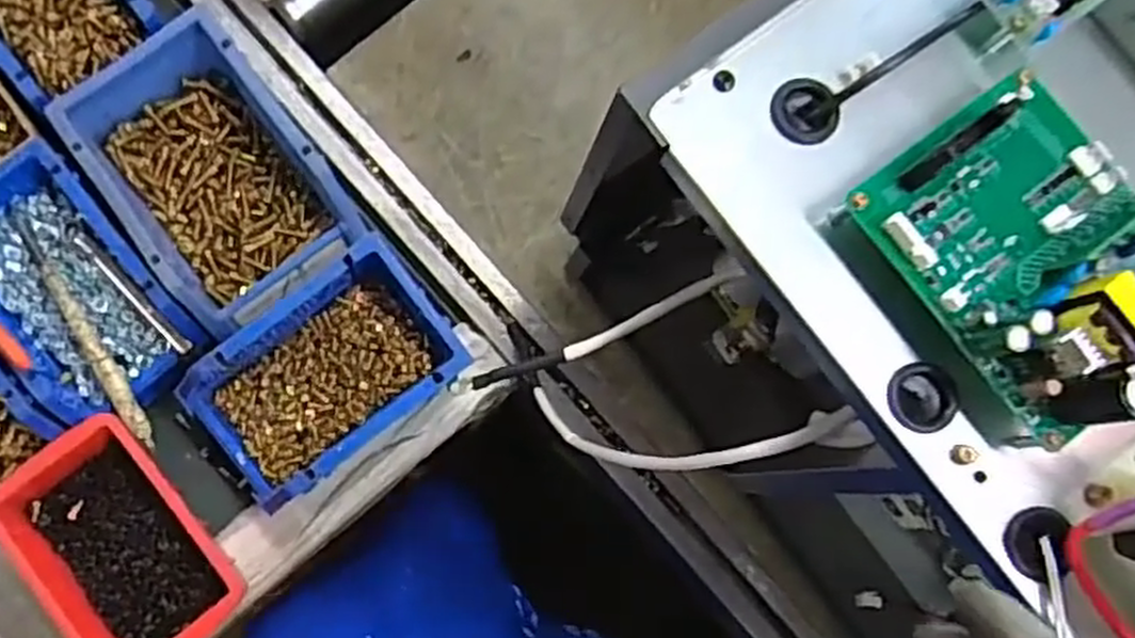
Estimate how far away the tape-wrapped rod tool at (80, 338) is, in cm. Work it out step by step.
Edges: (12, 214), (153, 449)
Actual size across the view: about 17.5 cm
Apparent size = sqrt((153 - 12)^2 + (449 - 214)^2) = 274 px
Focal length: about 840 px
Depth = focal length * actual size / apparent size = 840 * 17.5 / 274 = 53.6 cm
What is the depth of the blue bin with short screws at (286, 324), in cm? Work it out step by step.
Edges: (217, 447), (424, 292)
Actual size across the view: about 16.6 cm
Apparent size = sqrt((424 - 217)^2 + (447 - 292)^2) = 259 px
Depth = focal length * actual size / apparent size = 840 * 16.6 / 259 = 53.8 cm
